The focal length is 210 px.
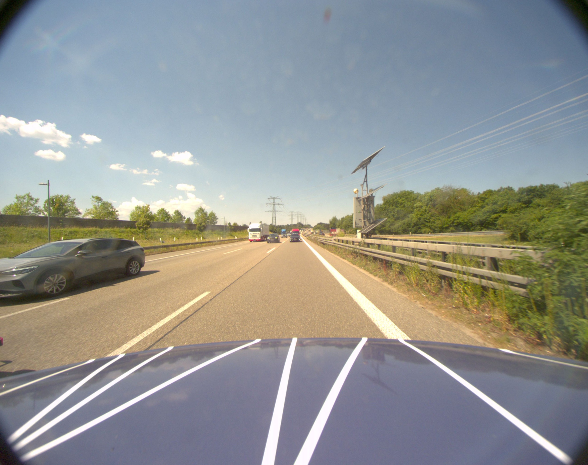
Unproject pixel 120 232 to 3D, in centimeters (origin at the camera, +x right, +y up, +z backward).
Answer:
(-3470, 55, -4096)

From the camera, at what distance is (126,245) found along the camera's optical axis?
850 cm

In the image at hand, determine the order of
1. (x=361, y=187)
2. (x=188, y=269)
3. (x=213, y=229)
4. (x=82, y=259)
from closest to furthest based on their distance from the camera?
(x=82, y=259)
(x=188, y=269)
(x=361, y=187)
(x=213, y=229)

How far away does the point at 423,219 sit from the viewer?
65.2 meters

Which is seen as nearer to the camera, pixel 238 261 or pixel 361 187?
pixel 238 261

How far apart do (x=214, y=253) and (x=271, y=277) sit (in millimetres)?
12775

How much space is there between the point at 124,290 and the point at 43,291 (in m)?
1.70

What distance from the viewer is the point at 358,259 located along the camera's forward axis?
10769 millimetres

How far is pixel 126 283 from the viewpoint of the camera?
7.88m

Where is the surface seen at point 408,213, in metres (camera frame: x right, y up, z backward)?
(43.47, 8.23, -79.23)

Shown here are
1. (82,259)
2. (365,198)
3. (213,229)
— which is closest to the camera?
(82,259)

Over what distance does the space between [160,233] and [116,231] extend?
9767mm

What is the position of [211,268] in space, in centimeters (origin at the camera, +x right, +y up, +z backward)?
(-434, -173, -1065)

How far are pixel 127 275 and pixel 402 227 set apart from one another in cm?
8041

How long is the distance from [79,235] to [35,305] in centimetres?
3950

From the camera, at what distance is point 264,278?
7.74 meters

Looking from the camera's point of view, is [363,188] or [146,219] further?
[146,219]

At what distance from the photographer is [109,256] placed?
7502 millimetres

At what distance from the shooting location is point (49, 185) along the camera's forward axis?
19210 millimetres

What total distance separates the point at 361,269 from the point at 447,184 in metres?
64.1

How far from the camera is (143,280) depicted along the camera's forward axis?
8343 mm

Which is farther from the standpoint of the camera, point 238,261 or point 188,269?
point 238,261

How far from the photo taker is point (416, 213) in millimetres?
71455
